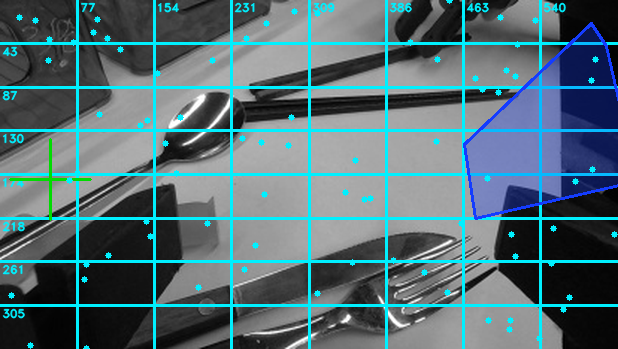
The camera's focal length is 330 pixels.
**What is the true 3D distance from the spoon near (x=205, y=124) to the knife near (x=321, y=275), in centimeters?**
10.2

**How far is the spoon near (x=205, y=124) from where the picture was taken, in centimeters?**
17.7

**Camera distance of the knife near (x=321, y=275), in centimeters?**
13.6

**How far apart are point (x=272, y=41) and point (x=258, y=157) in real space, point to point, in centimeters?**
13.3

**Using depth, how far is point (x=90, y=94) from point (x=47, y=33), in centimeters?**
3.8

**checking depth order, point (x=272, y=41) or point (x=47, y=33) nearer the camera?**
point (x=47, y=33)

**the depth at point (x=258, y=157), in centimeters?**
18.1

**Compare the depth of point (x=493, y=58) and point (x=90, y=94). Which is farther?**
point (x=493, y=58)

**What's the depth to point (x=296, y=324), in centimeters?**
12.2

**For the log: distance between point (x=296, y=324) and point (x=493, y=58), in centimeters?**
31.0

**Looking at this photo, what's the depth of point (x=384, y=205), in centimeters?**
17.2

